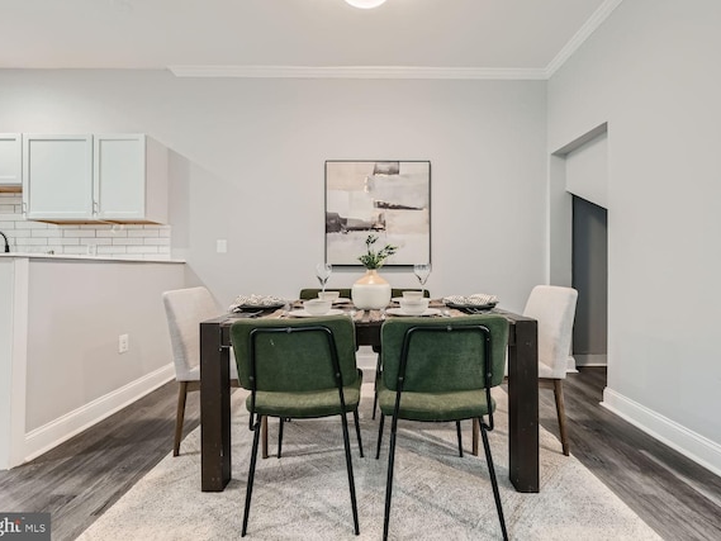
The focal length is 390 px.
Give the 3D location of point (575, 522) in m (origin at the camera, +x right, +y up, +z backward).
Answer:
(0.80, -0.94, -1.44)

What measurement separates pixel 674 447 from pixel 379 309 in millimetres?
1714

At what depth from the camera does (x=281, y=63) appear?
11.5ft

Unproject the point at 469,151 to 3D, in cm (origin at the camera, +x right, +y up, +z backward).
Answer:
(101, 110, -361)

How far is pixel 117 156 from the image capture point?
3.32 m

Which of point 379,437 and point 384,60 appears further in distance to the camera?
point 384,60

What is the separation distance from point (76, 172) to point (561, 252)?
4.25 metres

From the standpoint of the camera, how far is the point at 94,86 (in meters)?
3.61

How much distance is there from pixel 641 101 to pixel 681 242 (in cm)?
93

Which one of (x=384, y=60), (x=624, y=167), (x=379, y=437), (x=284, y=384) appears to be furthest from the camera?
(x=384, y=60)

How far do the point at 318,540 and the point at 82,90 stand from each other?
4.15 metres

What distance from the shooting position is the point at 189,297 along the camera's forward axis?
2110mm

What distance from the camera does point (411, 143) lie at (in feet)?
11.8

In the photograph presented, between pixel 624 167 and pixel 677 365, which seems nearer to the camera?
pixel 677 365

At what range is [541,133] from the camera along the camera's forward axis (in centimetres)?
361

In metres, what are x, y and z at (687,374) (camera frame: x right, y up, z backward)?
(1.69, -0.53, -1.99)

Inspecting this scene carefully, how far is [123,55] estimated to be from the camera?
3374mm

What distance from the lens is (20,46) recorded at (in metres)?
3.24

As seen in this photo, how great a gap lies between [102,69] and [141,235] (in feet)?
5.03

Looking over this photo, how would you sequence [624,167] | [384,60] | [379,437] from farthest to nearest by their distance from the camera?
[384,60] > [624,167] > [379,437]

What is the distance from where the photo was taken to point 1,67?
141 inches

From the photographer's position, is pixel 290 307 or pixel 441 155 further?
pixel 441 155

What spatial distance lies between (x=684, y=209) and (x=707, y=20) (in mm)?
903
